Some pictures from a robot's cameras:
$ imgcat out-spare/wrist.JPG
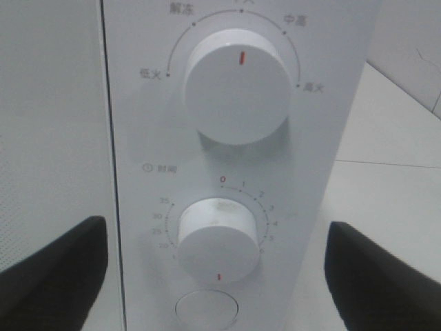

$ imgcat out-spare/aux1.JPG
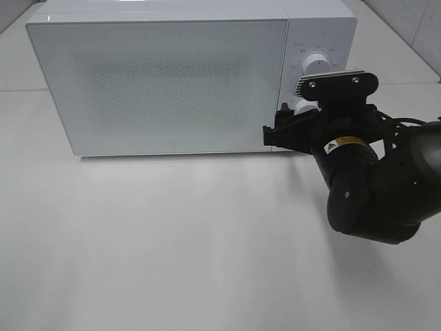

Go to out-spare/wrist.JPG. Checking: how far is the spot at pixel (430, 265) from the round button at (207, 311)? 20.8cm
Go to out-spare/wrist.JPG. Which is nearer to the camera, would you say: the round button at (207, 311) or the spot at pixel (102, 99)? the spot at pixel (102, 99)
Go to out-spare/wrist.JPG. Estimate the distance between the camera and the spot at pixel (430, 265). 29.1cm
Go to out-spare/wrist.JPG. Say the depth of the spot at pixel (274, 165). 14.4cm
